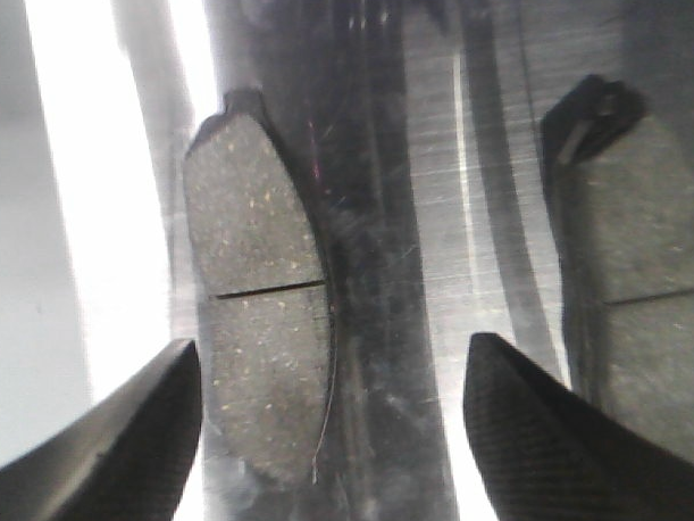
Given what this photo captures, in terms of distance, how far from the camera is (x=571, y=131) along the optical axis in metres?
0.162

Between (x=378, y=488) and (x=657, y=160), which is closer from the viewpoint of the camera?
(x=657, y=160)

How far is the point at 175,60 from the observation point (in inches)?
6.26

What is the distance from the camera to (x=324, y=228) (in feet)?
0.542

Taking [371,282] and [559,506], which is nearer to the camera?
[559,506]

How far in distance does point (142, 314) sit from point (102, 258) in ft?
0.067

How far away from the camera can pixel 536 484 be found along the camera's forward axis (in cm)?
9.0

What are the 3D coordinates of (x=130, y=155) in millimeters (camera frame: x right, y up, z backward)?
(-64, 31, -162)

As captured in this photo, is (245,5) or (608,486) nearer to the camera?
(608,486)

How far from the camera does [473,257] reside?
0.551 feet

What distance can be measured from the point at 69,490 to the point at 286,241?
0.095 m

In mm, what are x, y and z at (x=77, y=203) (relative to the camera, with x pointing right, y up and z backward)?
(-80, 17, -164)

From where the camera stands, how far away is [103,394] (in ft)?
0.565

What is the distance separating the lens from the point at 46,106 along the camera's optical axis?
16.1 cm

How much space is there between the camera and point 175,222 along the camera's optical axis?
165 millimetres

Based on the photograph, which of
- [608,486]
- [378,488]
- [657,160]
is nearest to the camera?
[608,486]

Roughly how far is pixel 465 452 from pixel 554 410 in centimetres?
9.3

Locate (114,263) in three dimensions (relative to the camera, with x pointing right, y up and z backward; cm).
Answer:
(-6.9, -0.1, -16.6)

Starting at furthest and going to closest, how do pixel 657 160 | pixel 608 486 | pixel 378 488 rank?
1. pixel 378 488
2. pixel 657 160
3. pixel 608 486

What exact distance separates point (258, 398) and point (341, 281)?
4.1 centimetres

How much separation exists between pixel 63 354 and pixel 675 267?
7.02 inches

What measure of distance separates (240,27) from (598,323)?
5.18 inches

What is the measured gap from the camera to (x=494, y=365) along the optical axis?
0.105 metres
